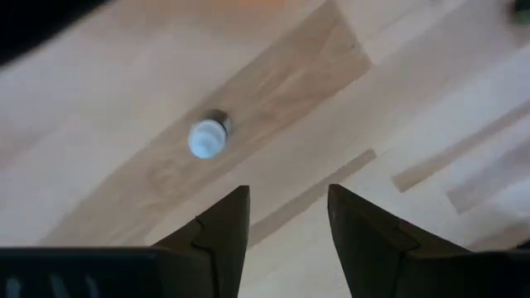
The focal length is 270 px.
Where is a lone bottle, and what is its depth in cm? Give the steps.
Position in the image: (207, 138)
Opposite edges: (197, 121), (224, 148)
Apparent span = √((224 − 197)² + (148 − 121)²) = 38 px
Real span ≈ 2.1 cm
Distance from the camera = focal length × real span ÷ apparent span = 270 × 2.1 ÷ 38 = 14.9 cm
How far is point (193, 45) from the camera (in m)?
0.157
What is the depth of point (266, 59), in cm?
16.1
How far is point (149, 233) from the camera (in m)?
0.204
